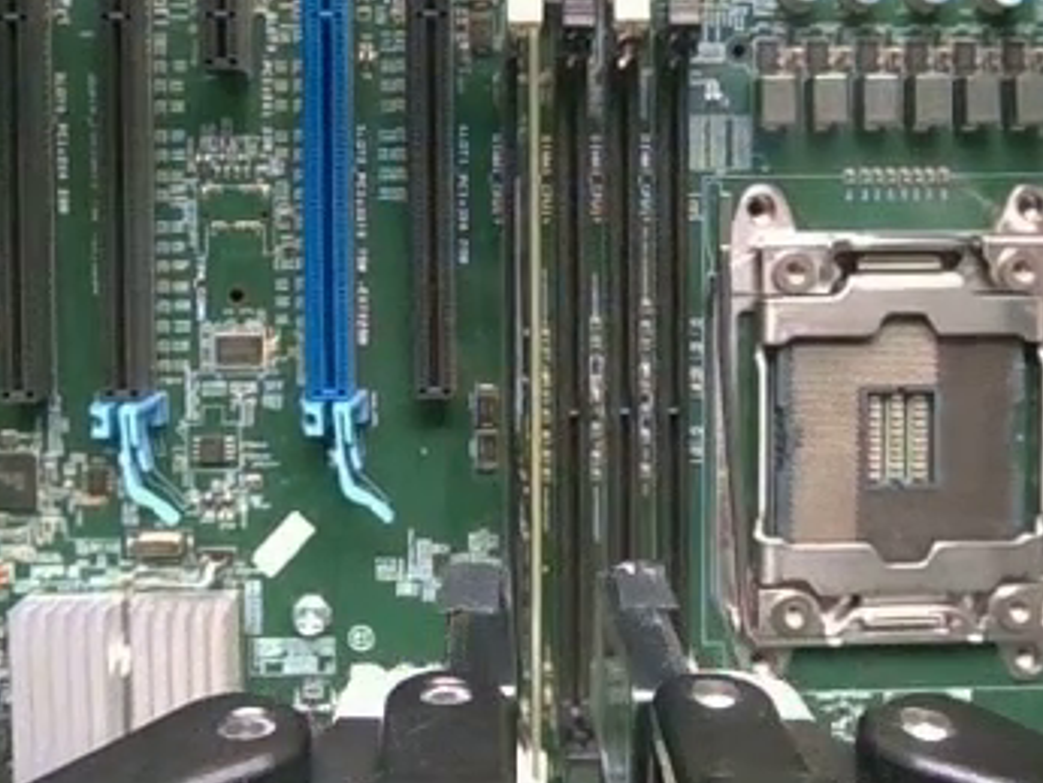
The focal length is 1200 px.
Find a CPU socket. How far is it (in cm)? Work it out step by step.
Position in the image: (893, 433)
Edge pixels: (896, 234), (896, 642)
Size in pixels = 642 − 234 = 408 px
Real size ≈ 8.3 cm
Distance from the camera = focal length × real size / size in pixels = 1200 × 8.3 / 408 = 24.4 cm
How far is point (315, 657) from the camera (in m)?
0.243
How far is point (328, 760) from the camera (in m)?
0.099
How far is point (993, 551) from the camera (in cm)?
24.2
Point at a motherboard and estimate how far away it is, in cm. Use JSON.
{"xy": [524, 158], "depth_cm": 23.8}
